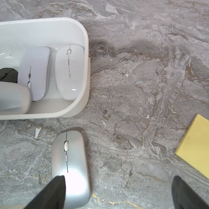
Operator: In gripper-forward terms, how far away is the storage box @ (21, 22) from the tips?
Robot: Close to 9.0 in.
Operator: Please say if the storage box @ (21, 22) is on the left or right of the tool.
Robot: left
